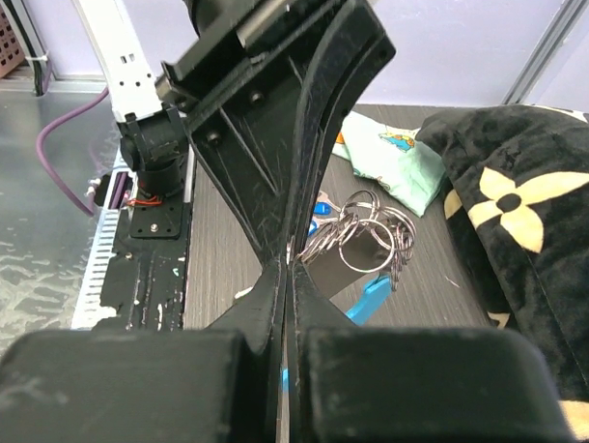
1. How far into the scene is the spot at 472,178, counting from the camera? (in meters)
0.523 m
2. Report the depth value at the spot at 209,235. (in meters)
0.557 m
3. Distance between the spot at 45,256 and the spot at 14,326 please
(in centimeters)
9.8 cm
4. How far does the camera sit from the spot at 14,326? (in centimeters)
44.2 cm
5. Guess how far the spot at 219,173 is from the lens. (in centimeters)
18.7 cm
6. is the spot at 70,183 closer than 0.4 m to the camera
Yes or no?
no
